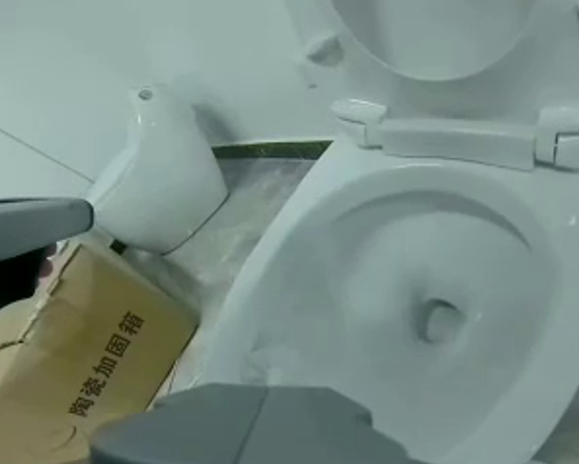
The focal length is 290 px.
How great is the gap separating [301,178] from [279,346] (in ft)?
2.826

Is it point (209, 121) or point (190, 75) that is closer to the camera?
point (190, 75)

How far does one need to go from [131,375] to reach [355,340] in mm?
688

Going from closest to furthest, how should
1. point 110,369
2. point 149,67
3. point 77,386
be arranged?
1. point 77,386
2. point 110,369
3. point 149,67

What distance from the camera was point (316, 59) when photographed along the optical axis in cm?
35.5

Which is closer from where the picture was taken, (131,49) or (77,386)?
(77,386)

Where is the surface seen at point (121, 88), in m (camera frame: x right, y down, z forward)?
(-0.858, -0.789, 1.378)

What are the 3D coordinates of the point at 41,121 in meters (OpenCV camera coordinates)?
(-1.227, -0.618, 1.195)

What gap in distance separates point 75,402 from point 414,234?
894 mm

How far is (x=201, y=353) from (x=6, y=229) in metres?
0.786

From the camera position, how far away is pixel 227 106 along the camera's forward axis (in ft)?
3.947

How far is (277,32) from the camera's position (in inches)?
31.35

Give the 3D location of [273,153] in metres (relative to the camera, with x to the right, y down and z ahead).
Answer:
(-0.066, -0.349, 1.297)

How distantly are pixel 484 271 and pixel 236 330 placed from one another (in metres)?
0.333

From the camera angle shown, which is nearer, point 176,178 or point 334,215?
point 334,215

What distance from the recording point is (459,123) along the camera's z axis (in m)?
0.288

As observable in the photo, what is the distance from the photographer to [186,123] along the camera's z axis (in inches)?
43.42

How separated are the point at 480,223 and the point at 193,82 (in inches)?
48.27

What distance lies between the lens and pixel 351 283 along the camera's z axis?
0.431 m

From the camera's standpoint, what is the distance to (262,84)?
39.74 inches

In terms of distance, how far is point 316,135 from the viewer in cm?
106.2

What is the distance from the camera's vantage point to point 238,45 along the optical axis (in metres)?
0.914

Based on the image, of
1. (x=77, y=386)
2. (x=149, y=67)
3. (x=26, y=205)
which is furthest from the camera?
(x=149, y=67)
